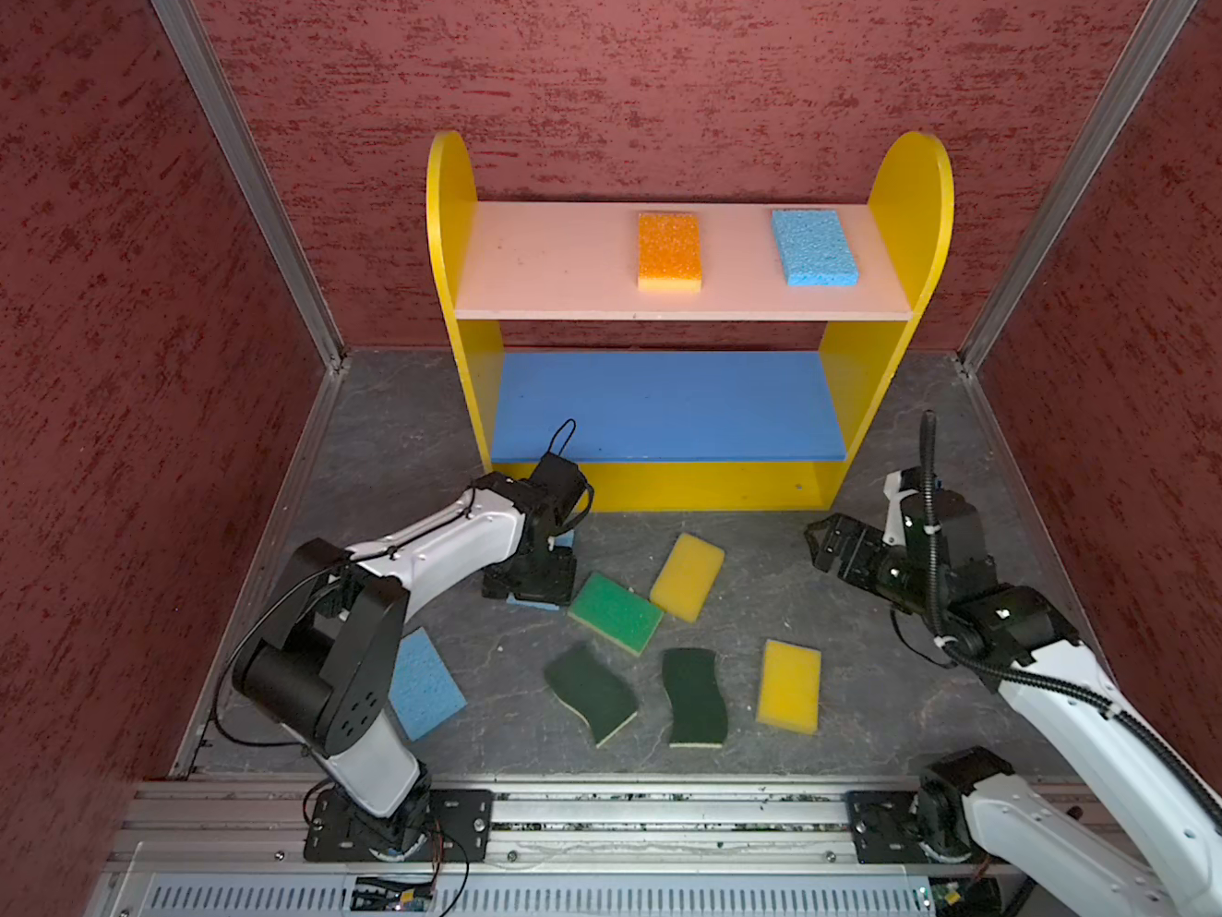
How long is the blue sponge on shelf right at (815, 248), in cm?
12.1
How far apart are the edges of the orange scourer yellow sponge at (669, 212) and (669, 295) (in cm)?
11.7
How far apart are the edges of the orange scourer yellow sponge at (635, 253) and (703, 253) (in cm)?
7.6
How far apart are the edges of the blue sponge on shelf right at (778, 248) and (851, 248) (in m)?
0.083
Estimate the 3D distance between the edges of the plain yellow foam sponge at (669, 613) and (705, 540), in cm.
11.6
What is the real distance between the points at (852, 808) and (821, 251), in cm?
63.5
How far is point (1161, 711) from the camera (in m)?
0.836
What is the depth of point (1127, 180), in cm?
89.4
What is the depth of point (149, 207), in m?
0.795
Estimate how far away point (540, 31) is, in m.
0.831
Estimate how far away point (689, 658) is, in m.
0.878
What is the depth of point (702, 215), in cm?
80.5
